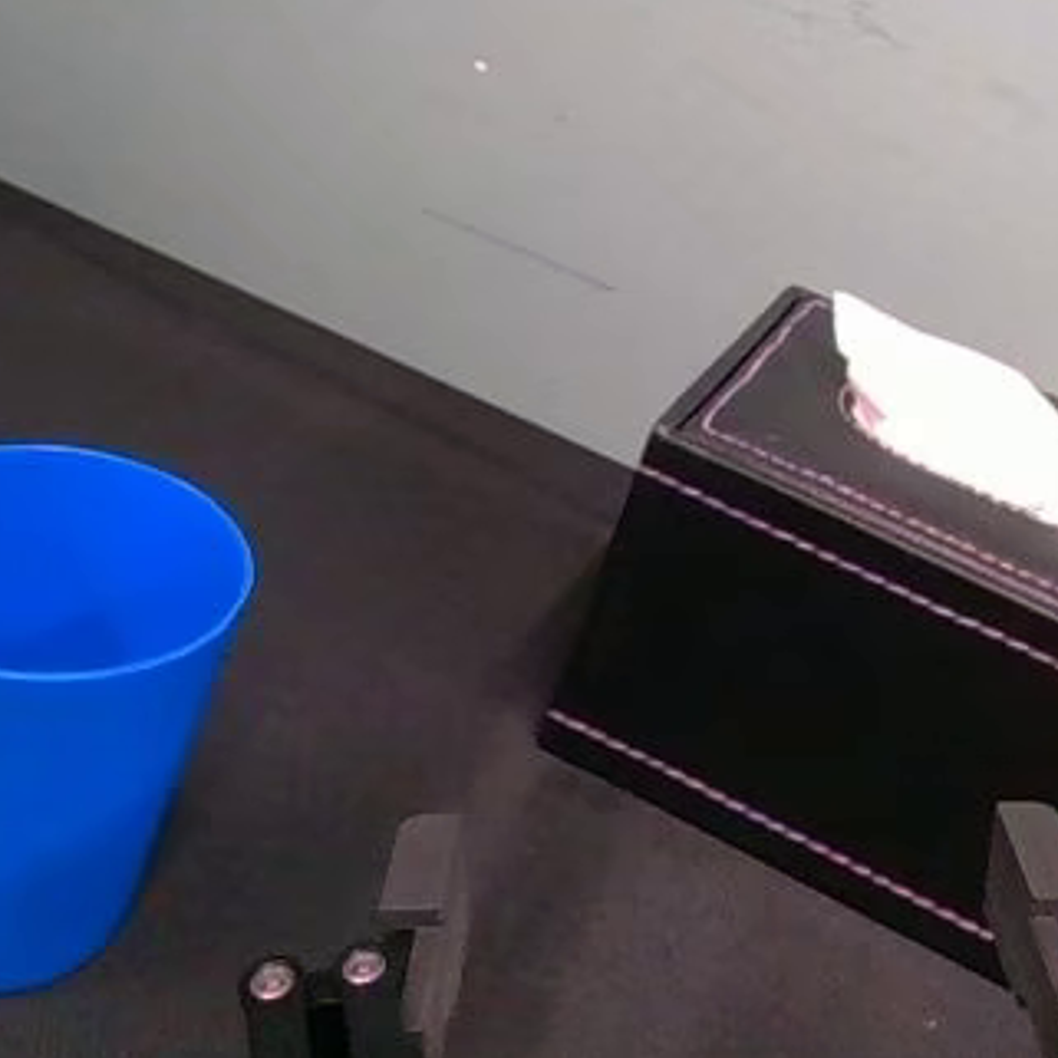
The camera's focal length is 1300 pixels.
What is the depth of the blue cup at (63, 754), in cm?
23.3
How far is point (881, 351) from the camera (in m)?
0.322
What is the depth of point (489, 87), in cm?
69.8
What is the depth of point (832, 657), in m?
0.288
